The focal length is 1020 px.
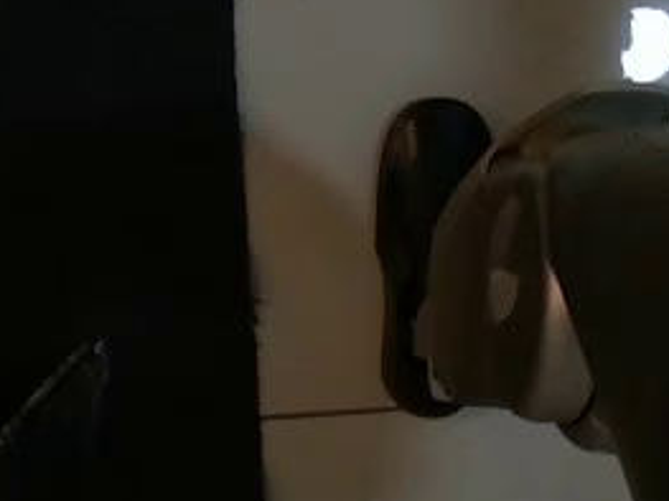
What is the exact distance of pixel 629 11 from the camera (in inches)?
23.54

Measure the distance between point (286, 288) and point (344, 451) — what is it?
113mm

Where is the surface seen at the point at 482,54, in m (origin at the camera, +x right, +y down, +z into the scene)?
(0.086, -0.114, 0.595)

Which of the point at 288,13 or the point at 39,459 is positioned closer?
the point at 39,459

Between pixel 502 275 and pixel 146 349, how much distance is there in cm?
38.7

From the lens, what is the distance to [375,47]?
1.930 ft

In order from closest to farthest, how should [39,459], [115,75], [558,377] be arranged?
[39,459] → [558,377] → [115,75]

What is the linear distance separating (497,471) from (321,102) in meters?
0.264

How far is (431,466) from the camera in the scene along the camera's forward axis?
2.139 ft

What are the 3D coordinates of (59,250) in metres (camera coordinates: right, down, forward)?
(-0.159, 0.000, 0.589)

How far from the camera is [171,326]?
0.607 m

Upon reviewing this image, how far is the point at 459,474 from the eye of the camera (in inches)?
25.83

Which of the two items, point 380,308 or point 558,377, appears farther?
point 380,308

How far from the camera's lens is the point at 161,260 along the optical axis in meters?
0.598

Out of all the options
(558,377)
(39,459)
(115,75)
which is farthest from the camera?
(115,75)

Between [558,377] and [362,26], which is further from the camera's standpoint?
[362,26]

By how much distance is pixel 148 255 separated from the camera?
1.955 feet

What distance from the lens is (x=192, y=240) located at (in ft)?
1.961

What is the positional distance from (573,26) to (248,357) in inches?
10.84

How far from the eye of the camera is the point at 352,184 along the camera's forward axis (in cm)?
60.4

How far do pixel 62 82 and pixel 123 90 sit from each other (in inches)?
1.33

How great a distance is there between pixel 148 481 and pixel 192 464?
2.9 cm

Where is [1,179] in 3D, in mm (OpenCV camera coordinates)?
(-189, -40, 575)
